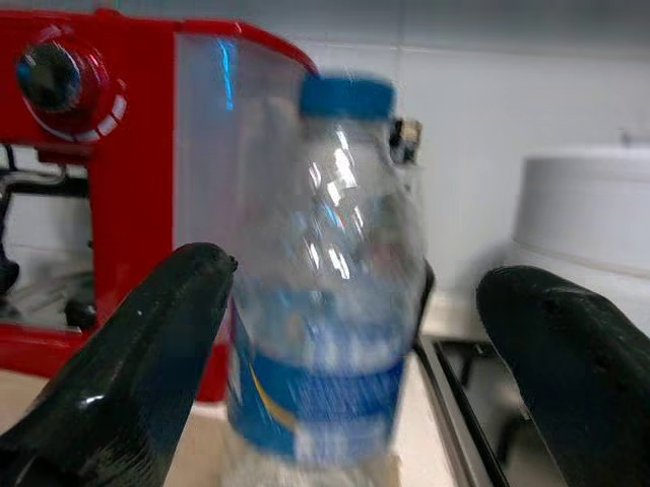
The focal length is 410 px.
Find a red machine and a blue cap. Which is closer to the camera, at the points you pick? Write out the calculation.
Red machine: pixel (158, 106), depth ≈ 25.6 cm
Blue cap: pixel (350, 96), depth ≈ 11.0 cm
Depths: 11.0 < 25.6
Closer to the camera: blue cap
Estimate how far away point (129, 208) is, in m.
0.27
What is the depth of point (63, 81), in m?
0.25
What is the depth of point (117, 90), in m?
0.26
